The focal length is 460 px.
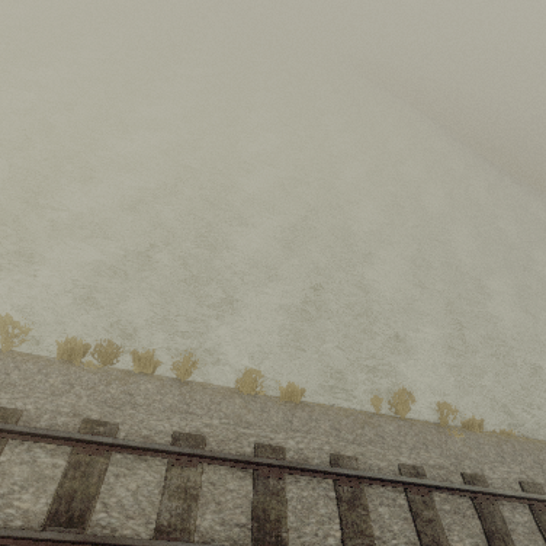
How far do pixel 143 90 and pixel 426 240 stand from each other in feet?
56.6

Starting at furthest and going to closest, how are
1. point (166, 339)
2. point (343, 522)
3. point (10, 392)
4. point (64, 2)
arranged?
point (64, 2), point (166, 339), point (10, 392), point (343, 522)

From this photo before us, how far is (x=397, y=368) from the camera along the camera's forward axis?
12.5 m

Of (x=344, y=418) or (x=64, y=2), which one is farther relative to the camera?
(x=64, y=2)

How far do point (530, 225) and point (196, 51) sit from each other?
29602 millimetres

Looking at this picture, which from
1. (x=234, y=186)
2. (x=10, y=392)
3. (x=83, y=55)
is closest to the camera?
(x=10, y=392)

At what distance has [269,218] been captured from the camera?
1825cm

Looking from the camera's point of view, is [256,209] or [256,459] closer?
[256,459]

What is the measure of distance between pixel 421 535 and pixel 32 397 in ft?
22.5

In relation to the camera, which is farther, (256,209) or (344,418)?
(256,209)

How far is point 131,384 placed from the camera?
8.63 meters

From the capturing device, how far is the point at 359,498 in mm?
7487

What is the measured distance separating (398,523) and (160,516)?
3945 mm

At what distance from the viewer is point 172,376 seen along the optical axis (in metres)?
10.1

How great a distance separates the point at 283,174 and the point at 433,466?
1667cm

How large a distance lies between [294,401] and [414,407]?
3.75 metres

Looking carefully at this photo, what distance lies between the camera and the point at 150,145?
828 inches

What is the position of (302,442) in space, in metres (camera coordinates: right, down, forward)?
(0.57, 3.17, 8.31)

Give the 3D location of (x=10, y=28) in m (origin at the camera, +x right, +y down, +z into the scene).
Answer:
(-14.10, -13.06, 28.78)
